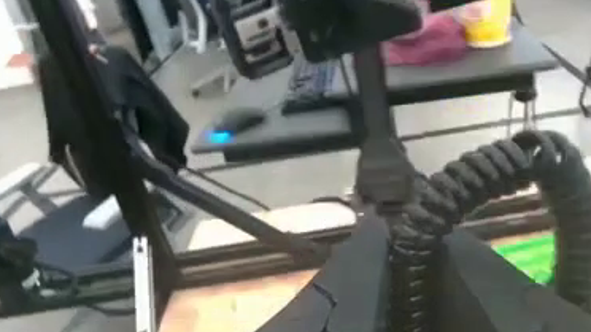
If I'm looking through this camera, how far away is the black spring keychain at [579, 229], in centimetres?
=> 9.2 cm
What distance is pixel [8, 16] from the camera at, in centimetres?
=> 524.4 cm
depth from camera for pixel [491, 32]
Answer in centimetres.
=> 105.2 cm
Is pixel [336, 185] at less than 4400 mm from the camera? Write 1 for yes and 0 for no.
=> 1
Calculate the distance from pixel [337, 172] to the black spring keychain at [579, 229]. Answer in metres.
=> 2.641 m
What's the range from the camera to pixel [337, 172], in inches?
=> 107.3 in
